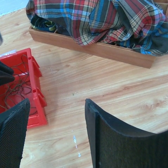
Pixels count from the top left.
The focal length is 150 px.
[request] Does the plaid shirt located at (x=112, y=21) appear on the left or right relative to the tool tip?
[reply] right
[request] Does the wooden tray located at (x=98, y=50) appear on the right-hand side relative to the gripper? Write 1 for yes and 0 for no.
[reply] 1
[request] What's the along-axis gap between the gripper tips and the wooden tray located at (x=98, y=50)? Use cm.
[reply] 23.1cm
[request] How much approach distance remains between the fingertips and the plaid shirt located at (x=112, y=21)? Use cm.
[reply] 21.9cm
